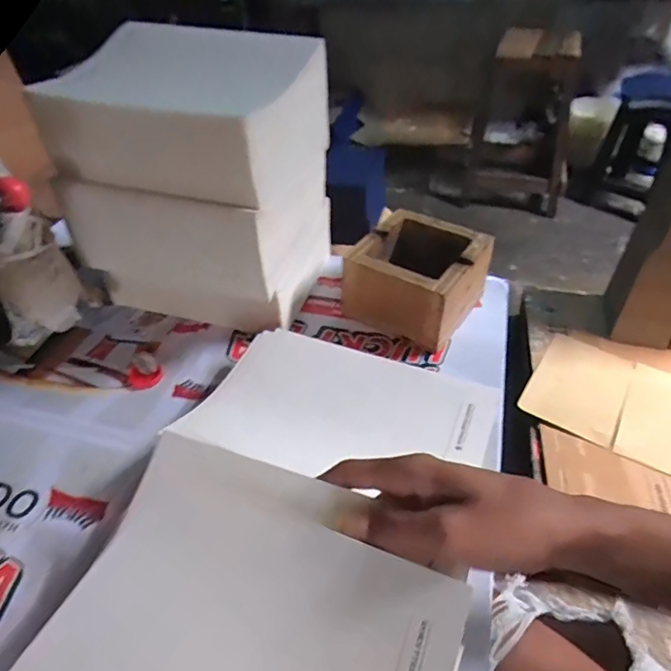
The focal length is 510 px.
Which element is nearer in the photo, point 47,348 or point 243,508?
point 243,508

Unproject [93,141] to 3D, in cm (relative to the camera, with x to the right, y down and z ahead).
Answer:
(-20.9, -16.7, 43.8)

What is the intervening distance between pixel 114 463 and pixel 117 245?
22.6 cm

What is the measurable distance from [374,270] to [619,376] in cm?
111.4

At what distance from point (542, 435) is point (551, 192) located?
1837 mm

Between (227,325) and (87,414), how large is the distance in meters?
0.17

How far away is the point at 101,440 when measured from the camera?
17.97 inches

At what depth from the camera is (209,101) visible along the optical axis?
56.7cm

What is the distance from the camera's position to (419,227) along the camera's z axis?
0.58 m

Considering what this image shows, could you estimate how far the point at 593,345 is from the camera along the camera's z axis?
1430 mm

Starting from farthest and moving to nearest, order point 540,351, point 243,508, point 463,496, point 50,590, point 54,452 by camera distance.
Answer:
point 540,351 → point 54,452 → point 50,590 → point 243,508 → point 463,496

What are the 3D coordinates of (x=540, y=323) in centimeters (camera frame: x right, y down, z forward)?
(62.2, -3.6, 153.4)

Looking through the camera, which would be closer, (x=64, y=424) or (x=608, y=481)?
(x=64, y=424)

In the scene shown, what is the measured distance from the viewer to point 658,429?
123.0 cm

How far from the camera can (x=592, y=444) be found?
1.19 m

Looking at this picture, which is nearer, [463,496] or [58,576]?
[463,496]

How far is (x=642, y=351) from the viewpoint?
137.5 centimetres

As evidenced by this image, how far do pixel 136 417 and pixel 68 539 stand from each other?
118 mm

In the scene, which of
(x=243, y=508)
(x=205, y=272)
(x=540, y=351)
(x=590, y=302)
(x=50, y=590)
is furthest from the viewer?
(x=590, y=302)

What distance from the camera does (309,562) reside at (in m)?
0.31

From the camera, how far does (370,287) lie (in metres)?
0.53

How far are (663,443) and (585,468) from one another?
0.21m

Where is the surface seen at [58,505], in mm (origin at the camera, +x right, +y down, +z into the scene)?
(-224, 137, 409)
